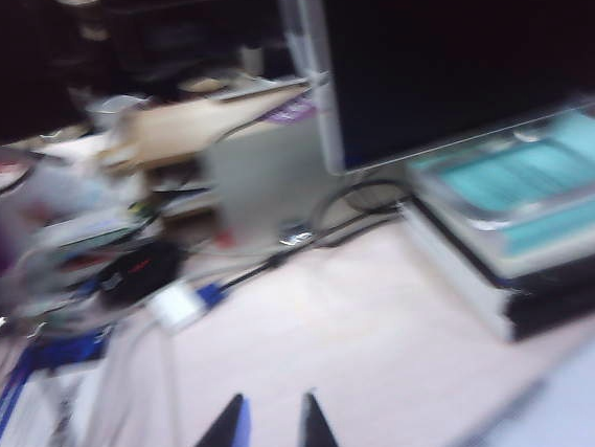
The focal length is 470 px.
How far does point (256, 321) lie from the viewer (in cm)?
53.3

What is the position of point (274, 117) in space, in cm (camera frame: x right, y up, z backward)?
(-2.8, 13.1, -58.9)

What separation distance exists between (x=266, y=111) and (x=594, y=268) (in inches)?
16.21

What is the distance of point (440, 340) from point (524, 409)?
0.10 metres

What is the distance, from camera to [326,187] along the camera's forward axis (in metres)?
0.62

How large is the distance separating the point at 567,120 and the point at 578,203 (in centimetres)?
19.7

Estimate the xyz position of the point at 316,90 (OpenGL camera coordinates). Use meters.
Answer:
(0.015, 0.107, -0.380)

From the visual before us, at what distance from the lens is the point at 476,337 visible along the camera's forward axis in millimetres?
468

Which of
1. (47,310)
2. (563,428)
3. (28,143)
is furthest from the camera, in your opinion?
(28,143)

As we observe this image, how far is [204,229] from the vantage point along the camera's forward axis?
0.68 m

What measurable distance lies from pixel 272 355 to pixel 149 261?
0.21m

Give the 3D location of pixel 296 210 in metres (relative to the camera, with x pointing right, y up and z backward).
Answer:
(-0.001, 0.017, -0.631)

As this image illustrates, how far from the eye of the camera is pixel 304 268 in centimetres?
59.7

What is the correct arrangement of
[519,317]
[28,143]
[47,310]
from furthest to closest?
[28,143] → [47,310] → [519,317]

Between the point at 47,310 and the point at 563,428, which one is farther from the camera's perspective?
the point at 47,310

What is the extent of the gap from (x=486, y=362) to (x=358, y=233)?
0.808 feet

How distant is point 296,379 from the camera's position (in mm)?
460

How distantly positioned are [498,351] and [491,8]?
30.8cm

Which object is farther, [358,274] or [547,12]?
[358,274]

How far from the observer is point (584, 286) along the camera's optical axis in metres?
0.46

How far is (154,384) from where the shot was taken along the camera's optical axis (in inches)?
18.99

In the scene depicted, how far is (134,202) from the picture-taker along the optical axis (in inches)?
25.62

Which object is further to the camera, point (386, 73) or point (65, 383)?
point (65, 383)
